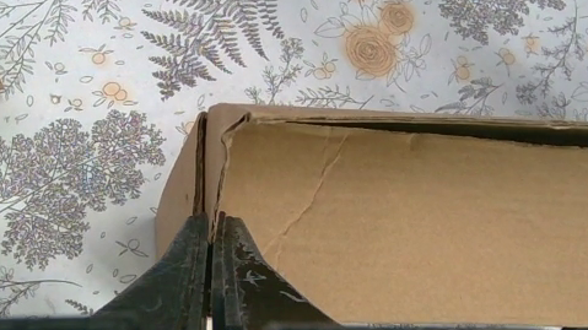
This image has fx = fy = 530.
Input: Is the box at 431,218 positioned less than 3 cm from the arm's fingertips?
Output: no
